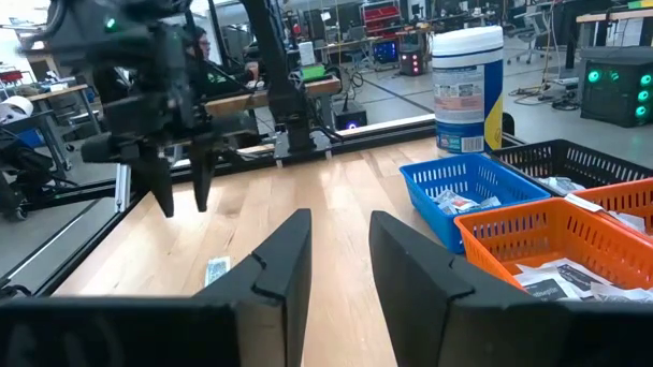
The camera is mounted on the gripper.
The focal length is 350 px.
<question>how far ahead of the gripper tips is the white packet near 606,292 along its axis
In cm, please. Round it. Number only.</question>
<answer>14</answer>
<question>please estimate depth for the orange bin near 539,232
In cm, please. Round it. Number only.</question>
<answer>36</answer>
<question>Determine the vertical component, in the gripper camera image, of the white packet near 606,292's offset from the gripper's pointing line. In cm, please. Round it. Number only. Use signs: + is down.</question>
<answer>14</answer>
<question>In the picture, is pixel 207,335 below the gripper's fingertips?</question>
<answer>yes</answer>
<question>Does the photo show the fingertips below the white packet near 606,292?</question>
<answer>no</answer>
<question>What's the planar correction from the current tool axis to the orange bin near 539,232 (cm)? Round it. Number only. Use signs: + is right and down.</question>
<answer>[23, 13]</answer>
